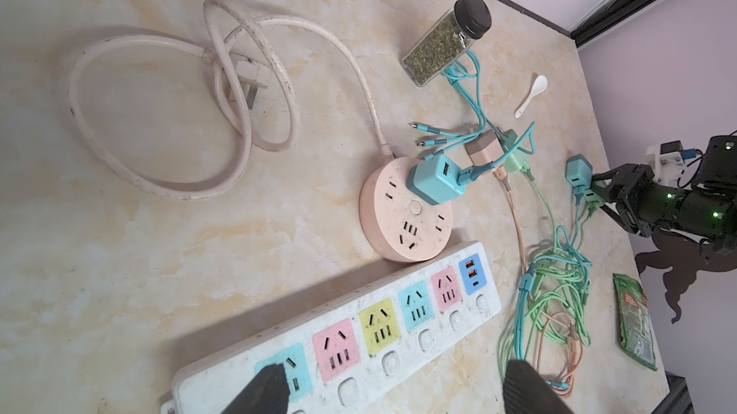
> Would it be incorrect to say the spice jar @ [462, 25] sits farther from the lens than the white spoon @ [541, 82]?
Yes.
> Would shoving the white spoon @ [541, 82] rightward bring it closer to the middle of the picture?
No.
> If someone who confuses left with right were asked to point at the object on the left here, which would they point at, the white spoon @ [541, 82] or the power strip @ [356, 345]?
The white spoon.
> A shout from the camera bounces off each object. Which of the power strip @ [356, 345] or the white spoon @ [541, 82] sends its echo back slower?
The white spoon.
